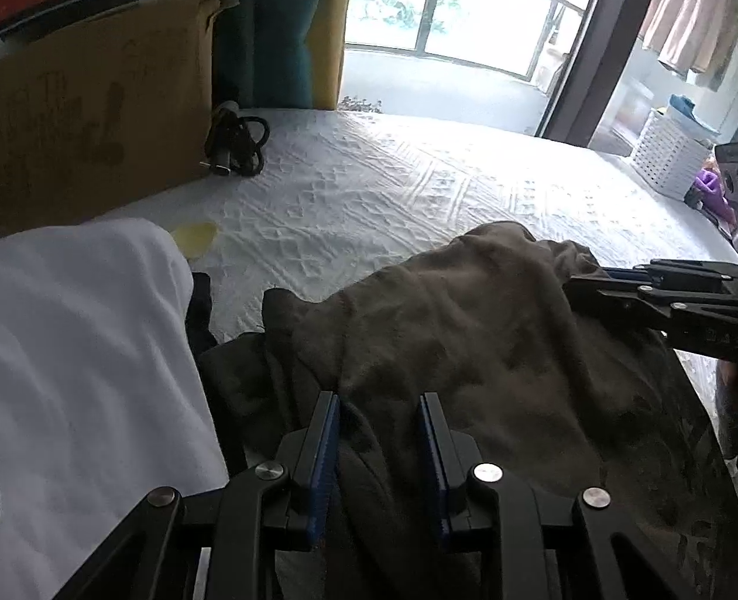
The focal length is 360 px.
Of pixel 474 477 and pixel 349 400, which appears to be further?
pixel 349 400

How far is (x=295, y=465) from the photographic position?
0.265 feet

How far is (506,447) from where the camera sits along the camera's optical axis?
0.122 m

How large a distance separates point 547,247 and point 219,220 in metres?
0.212

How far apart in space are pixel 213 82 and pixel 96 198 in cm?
17.3

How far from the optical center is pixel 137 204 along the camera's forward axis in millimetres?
209

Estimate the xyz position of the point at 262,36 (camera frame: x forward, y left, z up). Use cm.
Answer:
(24.5, 9.5, 23.2)

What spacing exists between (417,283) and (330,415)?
0.277 feet

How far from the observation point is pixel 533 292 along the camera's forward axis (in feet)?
0.590

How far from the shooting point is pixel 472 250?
0.194 metres

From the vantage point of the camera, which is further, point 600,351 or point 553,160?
point 553,160

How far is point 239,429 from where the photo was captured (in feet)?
0.413

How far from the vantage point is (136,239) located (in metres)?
0.137

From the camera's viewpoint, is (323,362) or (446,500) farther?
(323,362)

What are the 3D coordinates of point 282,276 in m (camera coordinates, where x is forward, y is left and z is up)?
(0.196, 0.048, 0.013)

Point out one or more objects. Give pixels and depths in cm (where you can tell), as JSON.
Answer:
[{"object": "white basket", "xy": [669, 154], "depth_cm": 38.3}, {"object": "folded white cloth", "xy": [54, 348]}, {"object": "dark grey-brown garment", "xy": [476, 336], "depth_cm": 15.6}, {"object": "coiled black cable", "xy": [236, 148]}, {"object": "cardboard box", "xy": [60, 113]}, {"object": "white textured bedspread", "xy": [411, 189], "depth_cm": 27.7}]

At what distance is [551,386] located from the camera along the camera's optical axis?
147mm

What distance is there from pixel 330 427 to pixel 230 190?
0.675ft
